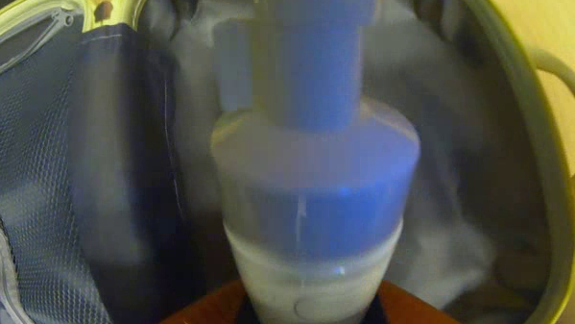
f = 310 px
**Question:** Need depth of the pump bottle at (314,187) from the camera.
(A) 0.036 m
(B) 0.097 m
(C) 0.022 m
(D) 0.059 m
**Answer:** (D)

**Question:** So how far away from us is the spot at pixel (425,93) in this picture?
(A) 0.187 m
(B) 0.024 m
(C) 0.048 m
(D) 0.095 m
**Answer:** (A)

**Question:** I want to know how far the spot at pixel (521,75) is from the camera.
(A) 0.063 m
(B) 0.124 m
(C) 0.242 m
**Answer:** (B)

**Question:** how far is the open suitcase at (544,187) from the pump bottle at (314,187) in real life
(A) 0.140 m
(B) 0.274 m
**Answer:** (A)

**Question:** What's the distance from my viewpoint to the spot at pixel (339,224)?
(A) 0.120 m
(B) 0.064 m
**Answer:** (B)

